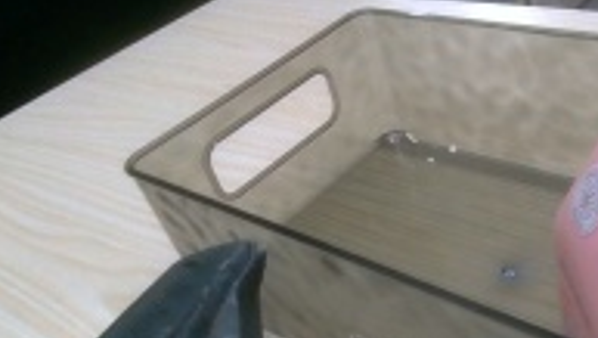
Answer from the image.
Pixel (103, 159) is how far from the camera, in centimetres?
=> 48 cm
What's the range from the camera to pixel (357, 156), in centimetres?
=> 38 cm
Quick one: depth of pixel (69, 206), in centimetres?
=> 44 cm
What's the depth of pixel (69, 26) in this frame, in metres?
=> 1.24 m
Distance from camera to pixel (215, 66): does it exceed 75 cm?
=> no
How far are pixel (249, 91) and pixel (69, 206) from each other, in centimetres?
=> 18 cm
